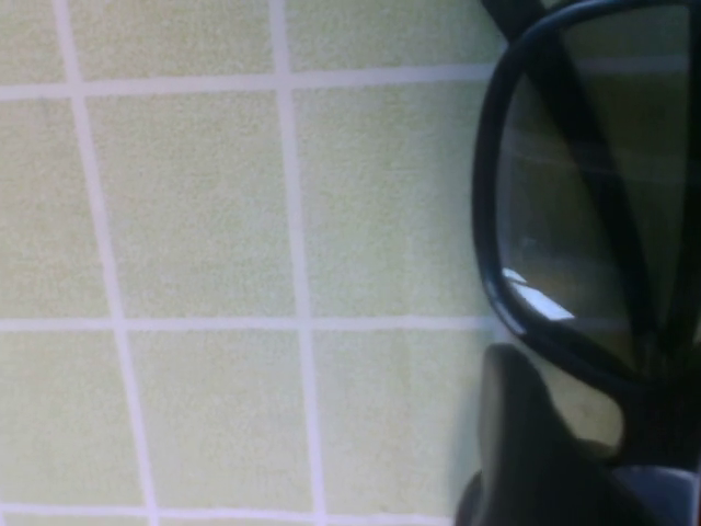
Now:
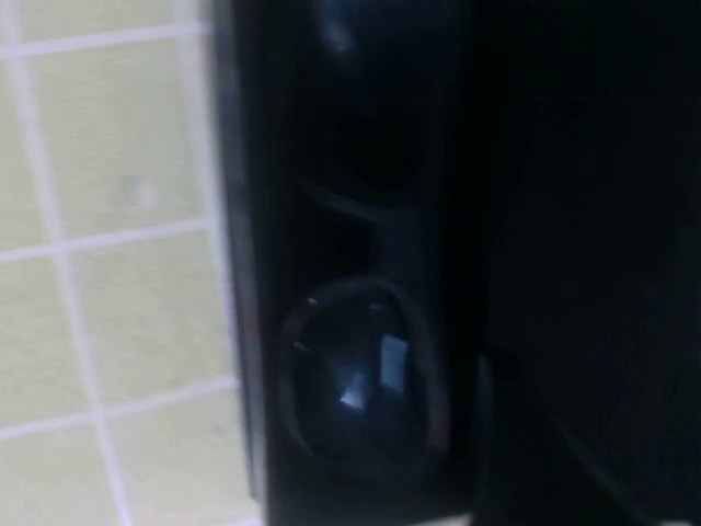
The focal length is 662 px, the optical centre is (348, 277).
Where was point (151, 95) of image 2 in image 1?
out of view
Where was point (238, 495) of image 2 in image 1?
out of view
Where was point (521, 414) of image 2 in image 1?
on the gripper
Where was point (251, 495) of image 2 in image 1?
out of view
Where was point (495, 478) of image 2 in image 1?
on the gripper
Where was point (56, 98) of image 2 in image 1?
out of view
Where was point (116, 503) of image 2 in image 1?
out of view
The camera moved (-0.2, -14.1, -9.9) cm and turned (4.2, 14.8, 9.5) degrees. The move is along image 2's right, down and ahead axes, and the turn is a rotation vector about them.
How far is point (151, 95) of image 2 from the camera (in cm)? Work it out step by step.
Same point in image 1: out of view, so can't triangulate
Estimated depth ≈ 15.8 cm
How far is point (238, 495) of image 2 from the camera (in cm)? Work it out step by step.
Same point in image 1: out of view, so can't triangulate
Estimated depth ≈ 19.7 cm
